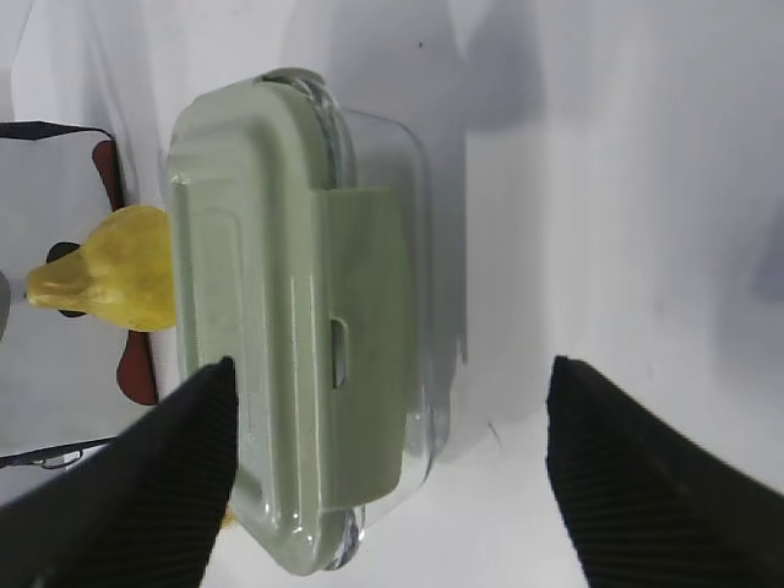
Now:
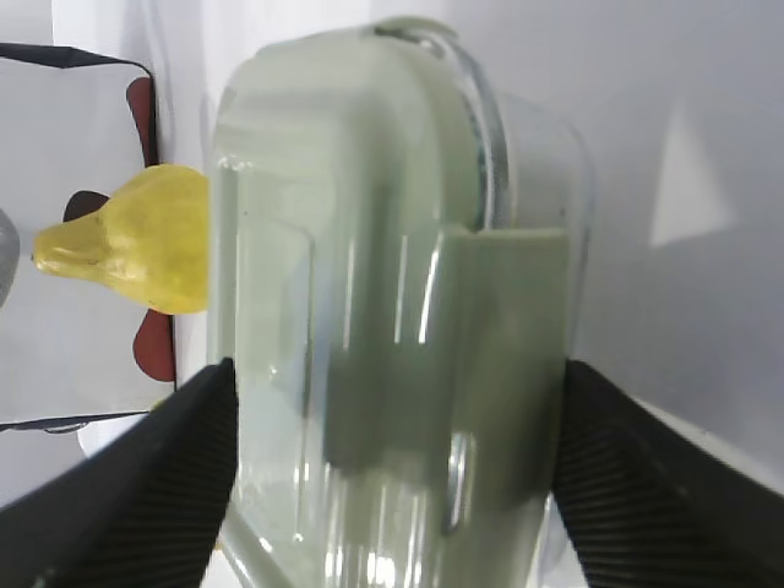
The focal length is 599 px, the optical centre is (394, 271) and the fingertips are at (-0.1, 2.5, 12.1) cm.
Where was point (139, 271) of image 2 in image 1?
[116, 293]
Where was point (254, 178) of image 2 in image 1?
[196, 187]
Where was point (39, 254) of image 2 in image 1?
[31, 290]
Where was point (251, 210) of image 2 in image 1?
[197, 211]
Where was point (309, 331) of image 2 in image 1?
[242, 280]
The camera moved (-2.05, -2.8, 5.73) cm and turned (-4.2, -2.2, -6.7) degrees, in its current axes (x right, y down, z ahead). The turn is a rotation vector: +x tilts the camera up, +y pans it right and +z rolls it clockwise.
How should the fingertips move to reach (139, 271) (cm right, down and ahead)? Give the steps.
Match in image 1: (116, 293)
Lens distortion: small
Without the rotation = (116, 293) rotated by (4.2, 2.2, 6.7) degrees = (145, 218)
Disparity in y = 218 − 271 = -53 px
Pixels from centre = 218 − 271 = -53 px
Depth = (focal length × move down − pixels from centre × move ahead) / disparity = (599 × (-2.8) − (-53) × 5.73) / (-53) = (-1677.2 − (-303.69)) / (-53) = -1373.51 / (-53) = 25.9 cm
Right of the camera = (x − centre x) × depth / focal length = (139 − 394) × 25.9 / 599 = -11.0 cm
Down from the camera = (y − centre y) × depth / focal length = (271 − 271) × 25.9 / 599 = 0.0 cm
Offset = (right, down, depth) − fingertips = (-11.0, 0.0, 25.9) − (-0.1, 2.5, 12.1) = (-10.9, -2.5, 13.8) cm
Between the fingers? no
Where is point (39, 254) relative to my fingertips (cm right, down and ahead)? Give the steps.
Match in image 1: (31, 290)
Lens distortion: small
Without the rotation = (31, 290) rotated by (4.2, 2.2, 6.7) degrees = (64, 206)
Disparity in y = 206 − 254 = -48 px
Pixels from centre = 206 − 271 = -65 px
Depth = (focal length × move down − pixels from centre × move ahead) / disparity = (599 × (-2.8) − (-65) × 5.73) / (-48) = (-1677.2 − (-372.45)) / (-48) = -1304.75 / (-48) = 27.2 cm
Right of the camera ≈ -15.9 cm
Down from the camera ≈ -0.8 cm
Offset = (right, down, depth) − fingertips = (-15.9, -0.8, 27.2) − (-0.1, 2.5, 12.1) = (-15.8, -3.3, 15.1) cm
Between the fingers? no
